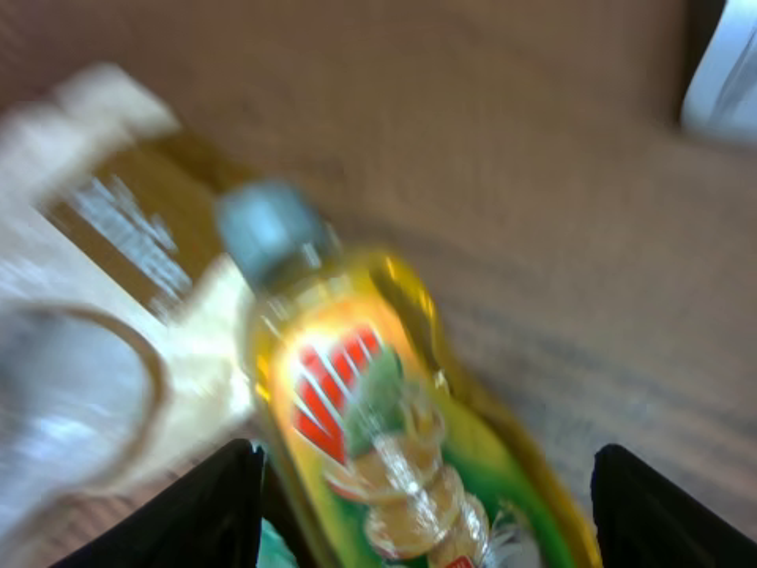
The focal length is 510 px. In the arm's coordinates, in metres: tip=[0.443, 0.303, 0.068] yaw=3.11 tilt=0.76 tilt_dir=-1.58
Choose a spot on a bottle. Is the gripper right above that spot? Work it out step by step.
Bottle: pixel (421, 486)
Spot straight below the gripper: (441, 468)
Error right in the image ≈ -0.004 m
Error up in the image ≈ -0.004 m
Image right, in the arm's axes = (cos(yaw), sin(yaw)) = (cos(3.11), sin(3.11)) = (-1.000, 0.032)
Image up, in the arm's axes = (-sin(yaw), cos(yaw)) = (-0.032, -1.000)
Move = error right × image right + error up × image up = -0.004 × (-1.000, 0.032) + (-0.004) × (-0.032, -1.000) = (0.004, 0.004) m
Target = tip + move = (0.443, 0.303) + (0.004, 0.004) = (0.447, 0.307) m
Distance to move = √(0.004² + 0.004²) = 0.006 m
Lined up (within 0.02 m)? 0.006 < 0.02, so yes
